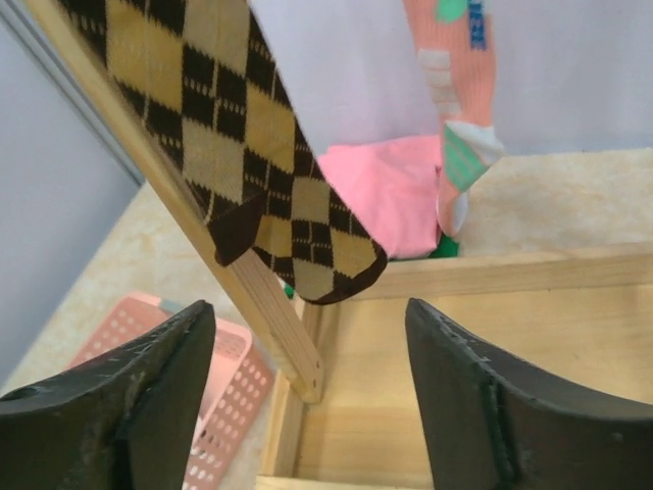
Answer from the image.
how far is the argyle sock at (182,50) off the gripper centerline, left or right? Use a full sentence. The lateral offset of the argyle sock at (182,50) from the gripper fingertips is 6.1 centimetres left.
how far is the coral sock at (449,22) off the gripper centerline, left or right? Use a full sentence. The lateral offset of the coral sock at (449,22) from the gripper fingertips is 9.4 centimetres right.
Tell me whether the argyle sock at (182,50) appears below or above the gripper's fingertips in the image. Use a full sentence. In the image, the argyle sock at (182,50) is above the gripper's fingertips.
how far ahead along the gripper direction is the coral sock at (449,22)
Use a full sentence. Only counting the approach direction, the coral sock at (449,22) is forward of the fingertip plane by 23.9 centimetres.
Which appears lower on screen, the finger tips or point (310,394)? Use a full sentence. Point (310,394) is lower in the 2D image.
